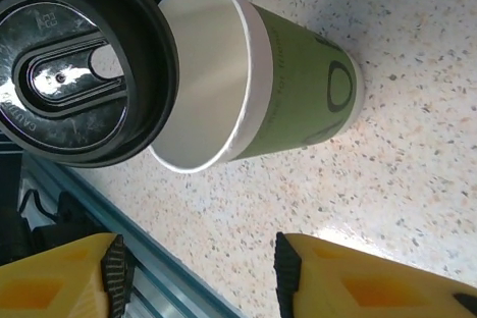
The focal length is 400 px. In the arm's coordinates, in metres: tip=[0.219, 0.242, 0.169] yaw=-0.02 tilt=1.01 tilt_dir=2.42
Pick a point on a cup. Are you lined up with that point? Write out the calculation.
Cup: pixel (294, 91)
Spot straight below the gripper: (453, 198)
Error right in the image: about -0.032 m
Error up in the image: about 0.049 m
Image right, in the arm's axes = (cos(yaw), sin(yaw)) = (cos(-0.02), sin(-0.02)) = (1.000, -0.020)
Image up, in the arm's axes = (-sin(yaw), cos(yaw)) = (0.020, 1.000)
Move = error right * image right + error up * image up = -0.032 * (1.000, -0.020) + 0.049 * (0.020, 1.000) = (-0.031, 0.050) m
Target = tip + move = (0.219, 0.242) + (-0.031, 0.050) = (0.188, 0.292) m
Distance to move = sqrt((-0.031)^2 + 0.050^2) = 0.059 m
Lined up (within 0.02 m)? 0.059 >= 0.02, so no
